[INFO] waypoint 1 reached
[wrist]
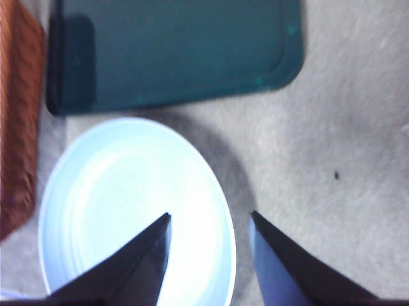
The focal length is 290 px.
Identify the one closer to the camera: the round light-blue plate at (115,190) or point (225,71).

point (225,71)

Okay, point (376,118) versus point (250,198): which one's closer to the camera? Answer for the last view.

point (376,118)

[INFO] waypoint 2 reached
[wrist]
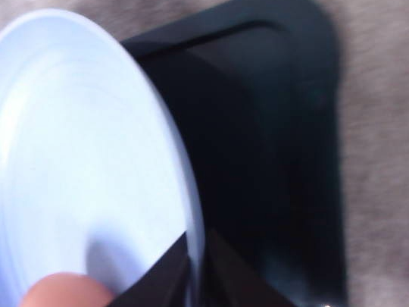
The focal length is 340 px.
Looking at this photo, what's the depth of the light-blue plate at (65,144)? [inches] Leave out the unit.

7.1

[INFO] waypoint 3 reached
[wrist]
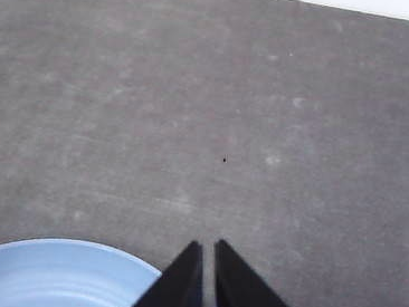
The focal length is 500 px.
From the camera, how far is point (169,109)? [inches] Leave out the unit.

17.8

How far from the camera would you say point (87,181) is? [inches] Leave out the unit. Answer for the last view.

15.2

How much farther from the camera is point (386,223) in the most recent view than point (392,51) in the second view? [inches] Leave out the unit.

11.1

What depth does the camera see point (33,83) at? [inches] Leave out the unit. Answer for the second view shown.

7.2

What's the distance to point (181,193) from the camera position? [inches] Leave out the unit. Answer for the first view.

9.3

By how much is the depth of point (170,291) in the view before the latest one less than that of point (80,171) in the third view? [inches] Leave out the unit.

12.4

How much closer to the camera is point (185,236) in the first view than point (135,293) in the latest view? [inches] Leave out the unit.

2.8

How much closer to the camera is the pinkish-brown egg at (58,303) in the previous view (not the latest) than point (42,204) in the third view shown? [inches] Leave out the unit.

8.7

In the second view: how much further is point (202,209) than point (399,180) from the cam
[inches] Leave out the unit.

1.5

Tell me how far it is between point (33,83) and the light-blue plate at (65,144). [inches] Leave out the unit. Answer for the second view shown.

1.5

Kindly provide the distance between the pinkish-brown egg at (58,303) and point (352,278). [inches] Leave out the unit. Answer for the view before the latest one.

4.7

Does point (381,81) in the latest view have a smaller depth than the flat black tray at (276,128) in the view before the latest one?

Nope.

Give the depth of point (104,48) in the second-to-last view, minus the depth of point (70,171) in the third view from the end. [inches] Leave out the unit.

-4.9

